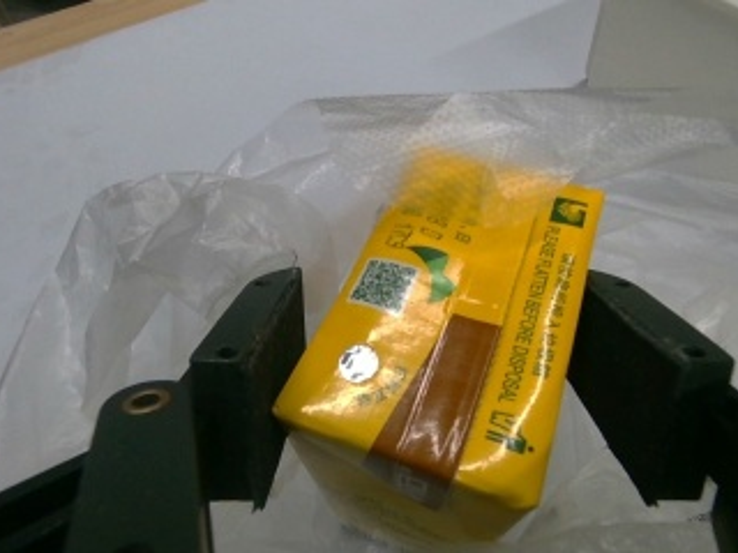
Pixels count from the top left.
extra depth of the point at (261, 47) over the point at (372, 268): 0.246 m
the point at (499, 167) distance to camera: 0.102 m
the point at (257, 494) or the point at (702, 63) farther away: the point at (702, 63)
the point at (146, 137) camera range: 0.278 m
estimated 3D distance, the point at (134, 505) to the point at (257, 494): 0.025 m
the point at (134, 505) depth: 0.050 m
